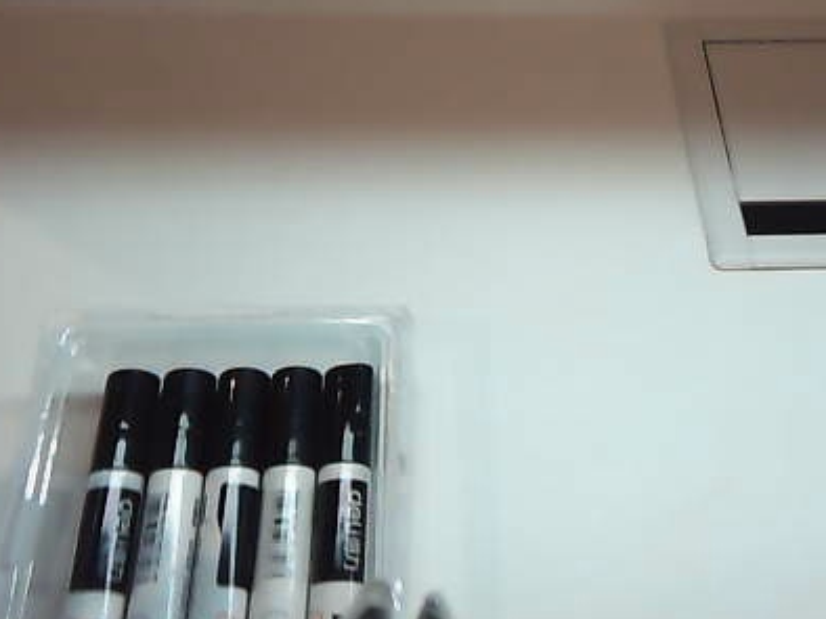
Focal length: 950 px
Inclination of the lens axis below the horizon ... 62 degrees
